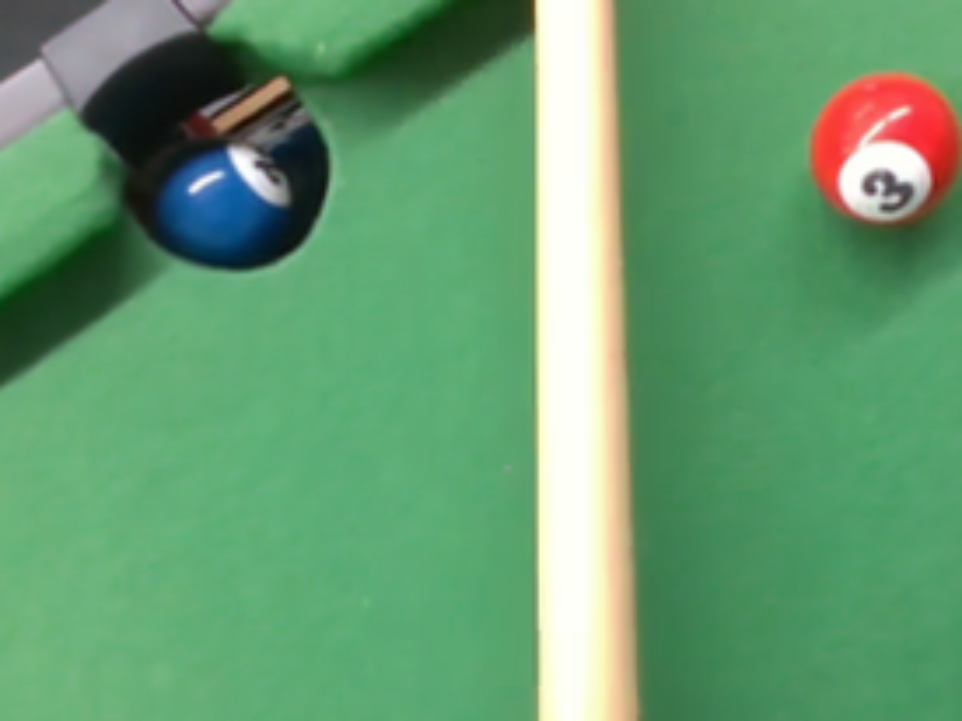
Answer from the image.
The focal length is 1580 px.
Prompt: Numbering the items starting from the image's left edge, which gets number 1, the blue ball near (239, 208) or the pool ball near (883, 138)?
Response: the blue ball

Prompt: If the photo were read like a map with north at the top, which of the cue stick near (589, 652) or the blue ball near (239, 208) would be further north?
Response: the blue ball

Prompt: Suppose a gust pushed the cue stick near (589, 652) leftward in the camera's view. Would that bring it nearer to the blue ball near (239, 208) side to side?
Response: yes

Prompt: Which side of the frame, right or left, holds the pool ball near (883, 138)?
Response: right

